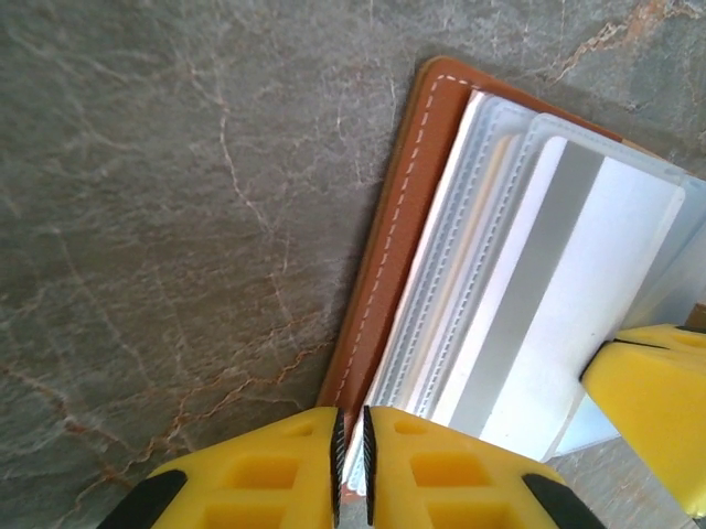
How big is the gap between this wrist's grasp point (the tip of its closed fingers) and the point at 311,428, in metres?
0.018

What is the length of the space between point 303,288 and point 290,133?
29 mm

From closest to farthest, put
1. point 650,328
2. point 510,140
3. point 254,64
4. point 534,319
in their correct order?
point 254,64 → point 510,140 → point 534,319 → point 650,328

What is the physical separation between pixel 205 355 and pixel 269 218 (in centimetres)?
2.7

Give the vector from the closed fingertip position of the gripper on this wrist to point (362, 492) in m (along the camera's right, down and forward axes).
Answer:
(0.002, 0.022, 0.014)

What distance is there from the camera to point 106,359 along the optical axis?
0.222 feet

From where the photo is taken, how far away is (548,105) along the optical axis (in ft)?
0.312

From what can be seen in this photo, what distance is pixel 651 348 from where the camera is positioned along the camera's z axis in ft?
0.380

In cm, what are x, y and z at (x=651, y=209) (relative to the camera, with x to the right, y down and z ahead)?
(7.5, -1.4, 10.6)

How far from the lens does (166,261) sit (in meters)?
0.067

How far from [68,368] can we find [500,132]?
0.084m

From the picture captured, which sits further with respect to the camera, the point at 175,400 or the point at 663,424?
the point at 663,424

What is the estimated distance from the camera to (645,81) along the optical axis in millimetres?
114

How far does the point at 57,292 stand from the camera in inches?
2.38

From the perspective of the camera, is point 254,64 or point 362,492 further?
point 362,492

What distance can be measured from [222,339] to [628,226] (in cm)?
9.8

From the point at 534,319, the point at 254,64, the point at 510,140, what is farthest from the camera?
the point at 534,319

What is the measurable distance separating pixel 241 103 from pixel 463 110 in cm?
4.1

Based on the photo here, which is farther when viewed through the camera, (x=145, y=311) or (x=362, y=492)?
(x=362, y=492)

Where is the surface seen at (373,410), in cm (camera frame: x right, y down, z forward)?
(0.5, 2.9, 8.7)

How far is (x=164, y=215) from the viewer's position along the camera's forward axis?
0.064 metres

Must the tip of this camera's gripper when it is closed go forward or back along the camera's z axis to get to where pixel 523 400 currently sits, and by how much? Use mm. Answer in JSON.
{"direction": "forward", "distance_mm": 24}

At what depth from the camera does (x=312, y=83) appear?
6.8 centimetres

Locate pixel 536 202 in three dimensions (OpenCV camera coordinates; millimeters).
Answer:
(40, -13, 90)

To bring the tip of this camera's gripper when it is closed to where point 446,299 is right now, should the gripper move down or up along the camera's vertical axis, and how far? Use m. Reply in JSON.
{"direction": "up", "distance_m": 0.027}

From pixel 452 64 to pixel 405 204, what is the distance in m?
0.026

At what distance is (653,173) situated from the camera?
0.102 meters
